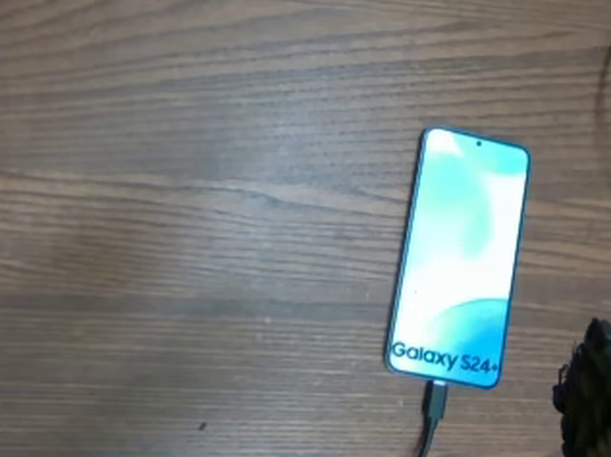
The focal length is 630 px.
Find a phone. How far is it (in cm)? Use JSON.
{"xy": [457, 259], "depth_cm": 40.1}
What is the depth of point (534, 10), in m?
0.44
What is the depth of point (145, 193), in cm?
38.5
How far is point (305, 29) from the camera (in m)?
0.42
